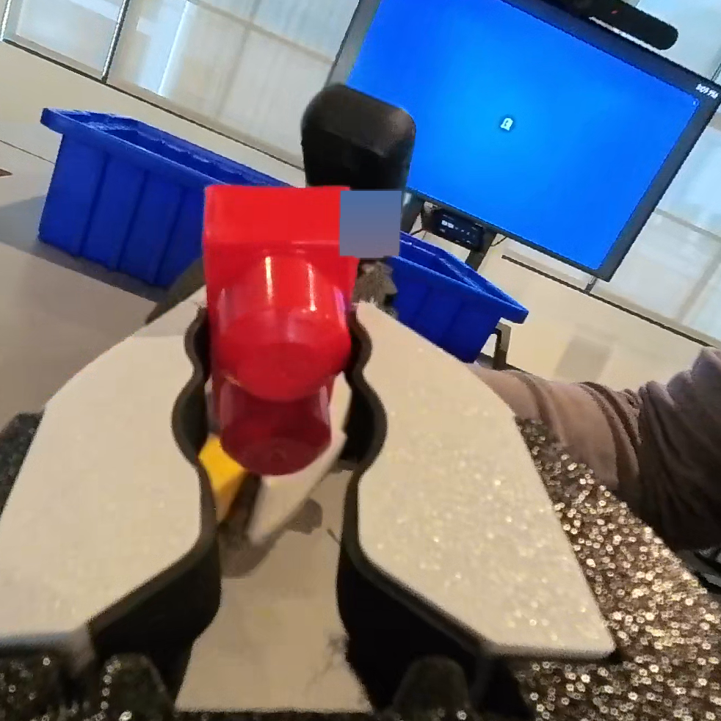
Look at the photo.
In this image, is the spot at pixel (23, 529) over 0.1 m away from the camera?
no
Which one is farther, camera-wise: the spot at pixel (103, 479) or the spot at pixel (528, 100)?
spot at pixel (528, 100)
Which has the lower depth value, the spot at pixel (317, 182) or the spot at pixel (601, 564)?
spot at pixel (601, 564)
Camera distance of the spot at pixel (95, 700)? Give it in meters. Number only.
0.062
